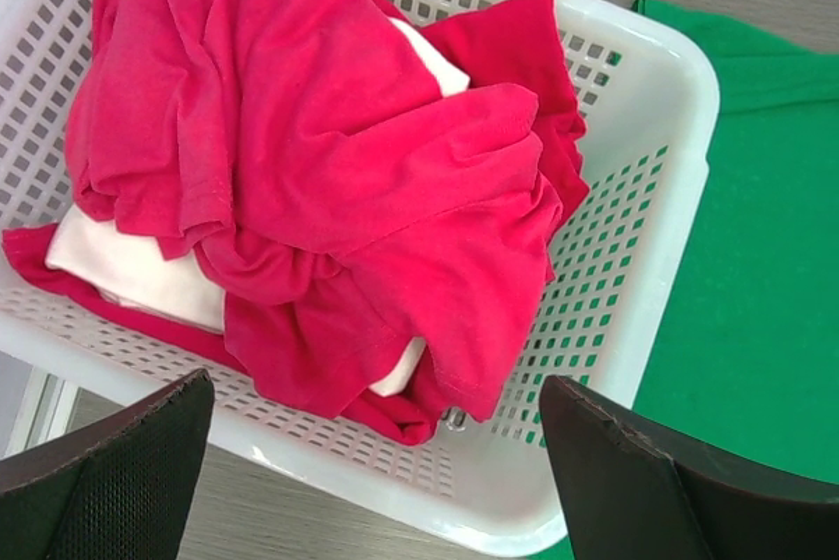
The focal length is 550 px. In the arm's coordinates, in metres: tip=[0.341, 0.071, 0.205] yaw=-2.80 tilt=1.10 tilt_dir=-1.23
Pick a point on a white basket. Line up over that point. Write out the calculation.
White basket: at (478, 489)
Spot straight below the gripper: (381, 412)
Offset right in the picture ≈ 0.045 m
Offset up in the picture ≈ -0.036 m
Picture right, in the arm's axes = (cos(yaw), sin(yaw)) = (cos(-2.80), sin(-2.80)) = (-0.942, -0.335)
Picture up, in the arm's axes = (-sin(yaw), cos(yaw)) = (0.335, -0.942)
Move = offset right × picture right + offset up × picture up = 0.045 × (-0.942, -0.335) + (-0.036) × (0.335, -0.942) = (-0.054, 0.019) m
Goal = tip + move = (0.341, 0.071) + (-0.054, 0.019) = (0.287, 0.090) m
Distance to move = √((-0.054)² + 0.019²) = 0.057 m
Already lined up (within 0.02 m)? 0.057 ≥ 0.02, so no
